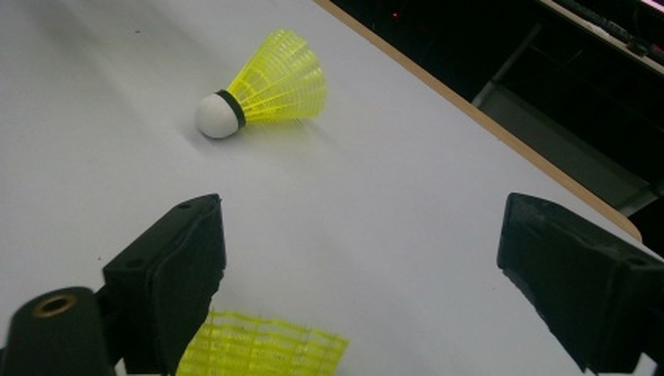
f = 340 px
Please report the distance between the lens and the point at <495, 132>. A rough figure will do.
The camera is 45 centimeters from the point at <495, 132>.
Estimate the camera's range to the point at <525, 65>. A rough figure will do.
Estimated at 146 centimeters.
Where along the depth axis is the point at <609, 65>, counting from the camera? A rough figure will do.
Somewhere near 96 centimeters.
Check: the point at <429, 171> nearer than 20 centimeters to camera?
No.
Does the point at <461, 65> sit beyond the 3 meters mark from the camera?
No.
